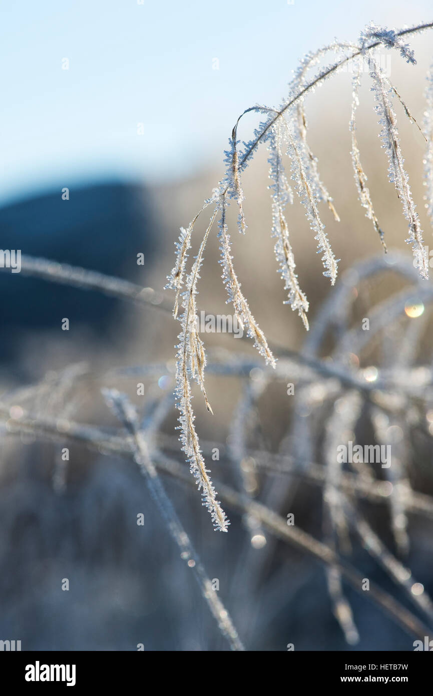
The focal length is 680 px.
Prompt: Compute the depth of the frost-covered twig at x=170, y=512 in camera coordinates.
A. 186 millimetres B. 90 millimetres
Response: A. 186 millimetres

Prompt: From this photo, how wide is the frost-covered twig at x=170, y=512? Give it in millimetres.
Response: 3 millimetres

